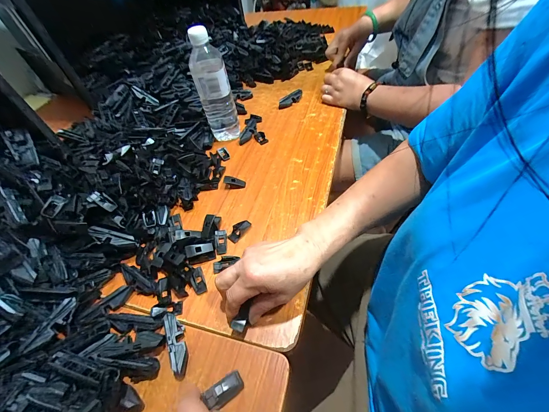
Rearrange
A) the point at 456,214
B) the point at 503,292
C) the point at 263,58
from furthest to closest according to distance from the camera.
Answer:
1. the point at 263,58
2. the point at 456,214
3. the point at 503,292

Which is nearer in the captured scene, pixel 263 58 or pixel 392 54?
pixel 263 58

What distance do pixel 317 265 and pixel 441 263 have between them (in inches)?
5.08

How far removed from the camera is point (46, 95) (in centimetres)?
88.8

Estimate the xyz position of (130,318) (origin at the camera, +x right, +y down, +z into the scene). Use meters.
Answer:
(-0.189, 0.148, 0.350)

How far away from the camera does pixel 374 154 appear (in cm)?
63.2

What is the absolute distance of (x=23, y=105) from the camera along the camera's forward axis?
423 millimetres

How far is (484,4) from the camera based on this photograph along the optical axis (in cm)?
36.4

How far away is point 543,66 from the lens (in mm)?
181

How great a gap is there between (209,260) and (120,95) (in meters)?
0.536

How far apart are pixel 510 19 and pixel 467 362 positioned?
43.0cm

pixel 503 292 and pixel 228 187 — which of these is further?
pixel 228 187

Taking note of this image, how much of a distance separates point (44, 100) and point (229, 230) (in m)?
0.921

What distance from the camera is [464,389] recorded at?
0.574ft

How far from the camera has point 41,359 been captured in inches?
12.36

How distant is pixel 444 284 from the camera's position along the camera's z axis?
0.698 feet

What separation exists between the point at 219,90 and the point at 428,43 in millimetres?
404

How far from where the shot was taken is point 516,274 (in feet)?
0.546

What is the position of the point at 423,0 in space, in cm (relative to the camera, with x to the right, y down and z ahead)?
(28.5, -39.3, 51.0)

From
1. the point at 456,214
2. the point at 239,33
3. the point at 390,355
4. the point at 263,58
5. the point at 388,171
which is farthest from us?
the point at 239,33

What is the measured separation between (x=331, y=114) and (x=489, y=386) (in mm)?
551

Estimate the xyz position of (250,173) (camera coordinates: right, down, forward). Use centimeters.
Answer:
(-4.7, -6.3, 51.9)

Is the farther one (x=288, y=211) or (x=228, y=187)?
(x=228, y=187)
